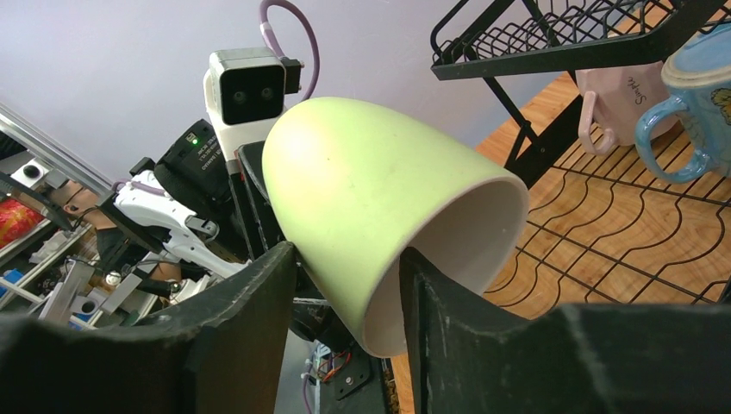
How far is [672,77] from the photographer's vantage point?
0.308 m

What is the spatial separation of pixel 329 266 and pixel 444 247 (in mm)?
68

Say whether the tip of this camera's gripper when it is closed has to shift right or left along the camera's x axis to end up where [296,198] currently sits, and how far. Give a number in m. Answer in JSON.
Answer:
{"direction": "left", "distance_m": 0.019}

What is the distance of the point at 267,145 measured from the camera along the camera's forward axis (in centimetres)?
17.0

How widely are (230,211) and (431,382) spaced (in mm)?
296

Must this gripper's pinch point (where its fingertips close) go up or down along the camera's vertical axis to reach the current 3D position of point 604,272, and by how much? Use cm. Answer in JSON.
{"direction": "down", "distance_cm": 4.9}

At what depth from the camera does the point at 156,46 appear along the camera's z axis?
0.679 m

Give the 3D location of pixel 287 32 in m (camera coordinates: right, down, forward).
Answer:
(-0.138, -0.320, 0.684)

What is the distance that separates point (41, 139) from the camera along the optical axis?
0.719 metres

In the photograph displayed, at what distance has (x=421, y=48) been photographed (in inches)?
28.11

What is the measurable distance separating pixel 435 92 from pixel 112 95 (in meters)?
0.634

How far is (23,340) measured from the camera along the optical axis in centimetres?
3.4

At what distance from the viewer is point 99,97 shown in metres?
0.709

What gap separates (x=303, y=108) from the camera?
0.545ft

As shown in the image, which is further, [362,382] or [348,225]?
[362,382]

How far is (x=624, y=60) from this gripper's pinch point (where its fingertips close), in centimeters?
19.3

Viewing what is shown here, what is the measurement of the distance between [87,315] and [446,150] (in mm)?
966

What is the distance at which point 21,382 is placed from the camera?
0.110ft

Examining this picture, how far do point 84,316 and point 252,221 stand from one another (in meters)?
0.810

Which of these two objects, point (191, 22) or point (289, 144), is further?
point (191, 22)

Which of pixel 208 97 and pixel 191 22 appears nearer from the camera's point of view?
pixel 208 97

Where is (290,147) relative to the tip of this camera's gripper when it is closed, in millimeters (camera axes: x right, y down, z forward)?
(-23, -41, 2)

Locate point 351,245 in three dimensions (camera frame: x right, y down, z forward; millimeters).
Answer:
(-3, 13, 115)

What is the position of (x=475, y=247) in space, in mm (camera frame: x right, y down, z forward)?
(51, 19, 165)

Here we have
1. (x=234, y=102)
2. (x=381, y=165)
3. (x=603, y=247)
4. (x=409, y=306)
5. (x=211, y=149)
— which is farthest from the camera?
(x=603, y=247)

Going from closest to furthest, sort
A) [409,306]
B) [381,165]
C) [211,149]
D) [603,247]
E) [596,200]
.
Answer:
[409,306] < [381,165] < [211,149] < [603,247] < [596,200]

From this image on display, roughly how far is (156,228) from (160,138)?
307 mm
